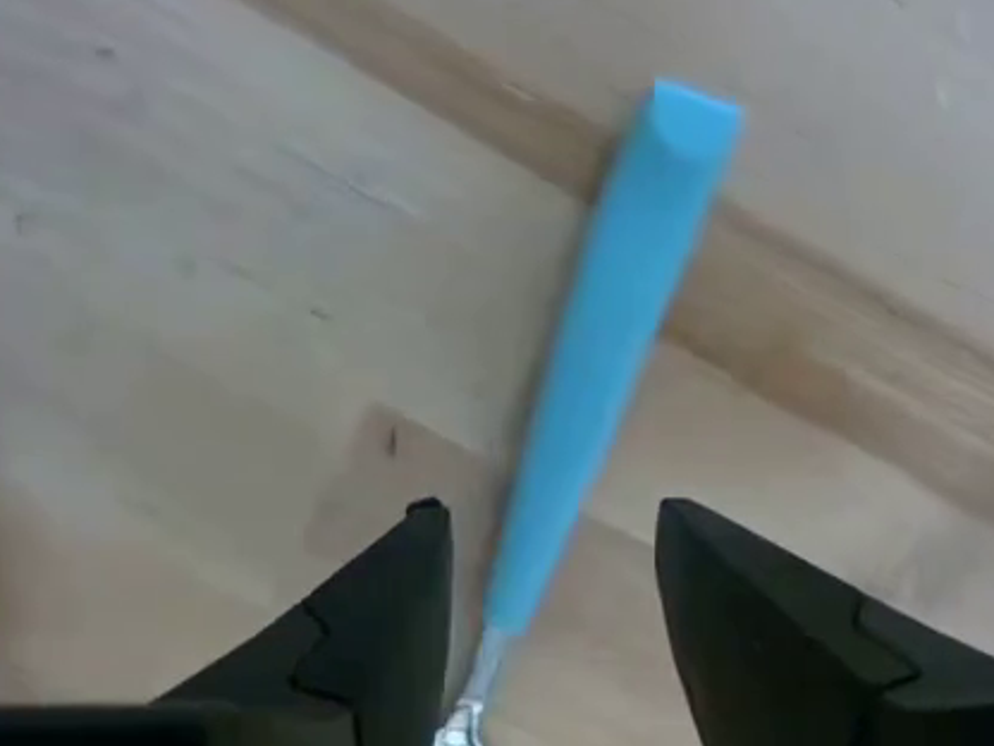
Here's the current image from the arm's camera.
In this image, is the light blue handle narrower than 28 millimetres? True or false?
True.
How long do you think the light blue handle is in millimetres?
Tip to tip, the light blue handle measures about 91 millimetres.
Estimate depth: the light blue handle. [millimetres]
The distance from the camera to the light blue handle comes out to 111 millimetres.
